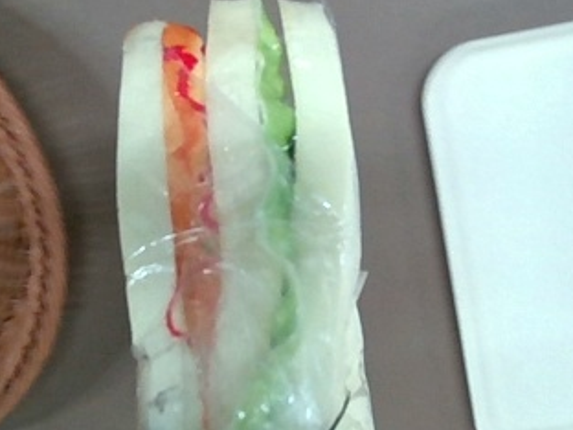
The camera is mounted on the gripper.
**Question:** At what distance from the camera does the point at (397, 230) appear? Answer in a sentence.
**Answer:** The distance from the camera to the point at (397, 230) comes out to 0.431 meters.

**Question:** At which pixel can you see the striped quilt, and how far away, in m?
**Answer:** I don't see a striped quilt.

